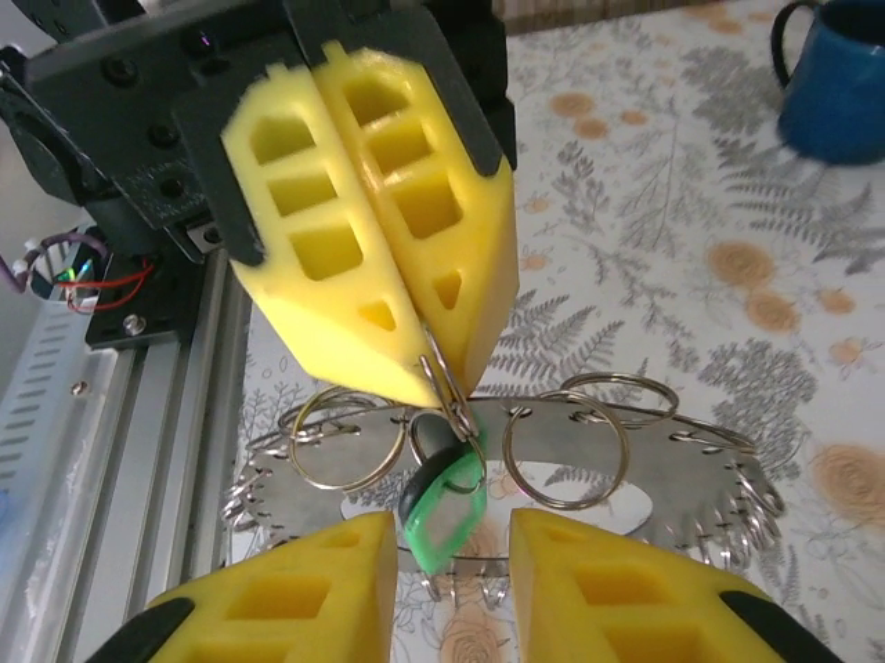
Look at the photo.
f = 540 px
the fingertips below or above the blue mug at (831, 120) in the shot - Below
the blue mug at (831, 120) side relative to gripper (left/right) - Right
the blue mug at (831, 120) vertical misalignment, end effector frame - Up 48 mm
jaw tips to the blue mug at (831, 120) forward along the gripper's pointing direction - 324 mm
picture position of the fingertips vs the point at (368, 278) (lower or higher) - Lower
